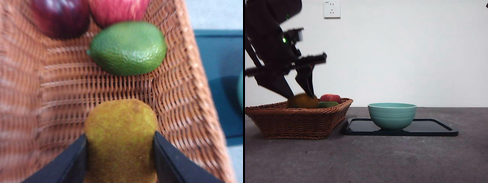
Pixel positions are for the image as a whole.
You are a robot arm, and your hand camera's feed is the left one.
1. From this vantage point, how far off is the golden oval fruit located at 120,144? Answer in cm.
about 10.3 cm
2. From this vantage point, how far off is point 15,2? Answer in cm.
about 19.2 cm
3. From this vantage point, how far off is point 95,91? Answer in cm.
about 21.2 cm
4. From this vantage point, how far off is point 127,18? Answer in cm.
about 19.7 cm
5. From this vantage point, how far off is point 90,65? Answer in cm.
about 22.1 cm
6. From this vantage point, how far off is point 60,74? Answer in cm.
about 21.2 cm
